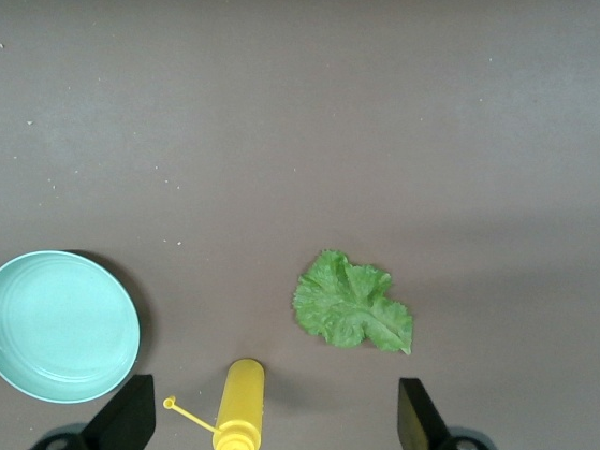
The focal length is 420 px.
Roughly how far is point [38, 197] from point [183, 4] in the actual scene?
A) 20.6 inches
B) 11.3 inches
B)

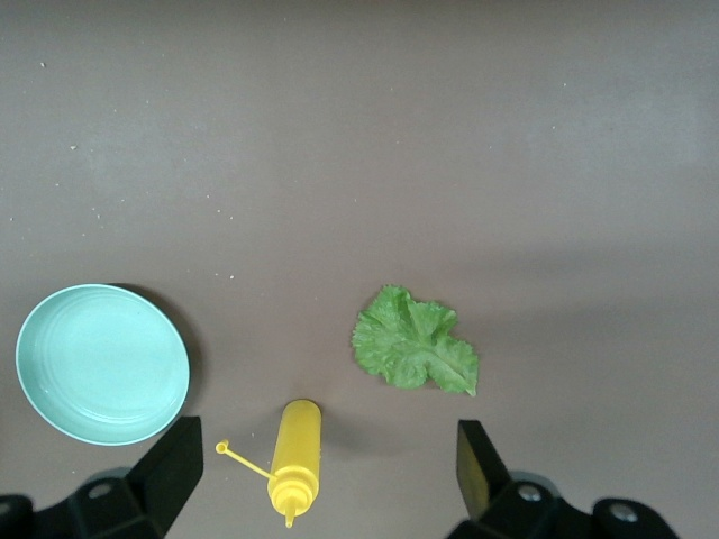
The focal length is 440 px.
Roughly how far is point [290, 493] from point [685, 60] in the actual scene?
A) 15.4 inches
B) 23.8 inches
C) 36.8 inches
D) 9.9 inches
B)

